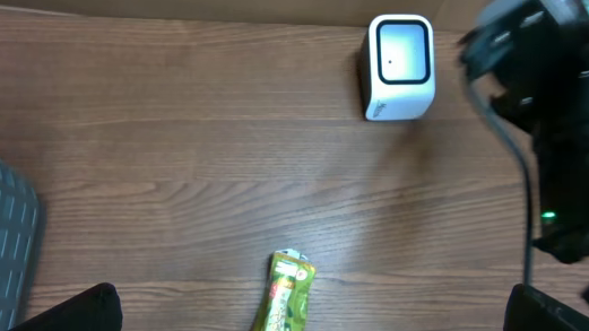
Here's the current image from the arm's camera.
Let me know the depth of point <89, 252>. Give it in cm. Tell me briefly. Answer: The camera sees point <89, 252> at a depth of 44.3 centimetres.
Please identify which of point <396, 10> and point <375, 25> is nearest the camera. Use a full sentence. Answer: Of point <396, 10> and point <375, 25>, nearest the camera position is point <375, 25>.
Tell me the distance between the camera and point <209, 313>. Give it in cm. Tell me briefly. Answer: In camera coordinates, point <209, 313> has a depth of 43.1 centimetres.
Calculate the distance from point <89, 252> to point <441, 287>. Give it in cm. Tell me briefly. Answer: distance from point <89, 252> to point <441, 287> is roughly 43.8 centimetres
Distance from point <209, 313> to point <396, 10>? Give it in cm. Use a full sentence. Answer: The direct distance between point <396, 10> and point <209, 313> works out to 50.0 centimetres.
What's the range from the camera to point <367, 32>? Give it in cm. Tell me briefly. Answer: The camera's distance to point <367, 32> comes out to 48.2 centimetres.
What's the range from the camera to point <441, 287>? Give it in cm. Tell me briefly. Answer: The image puts point <441, 287> at a depth of 46.2 centimetres.
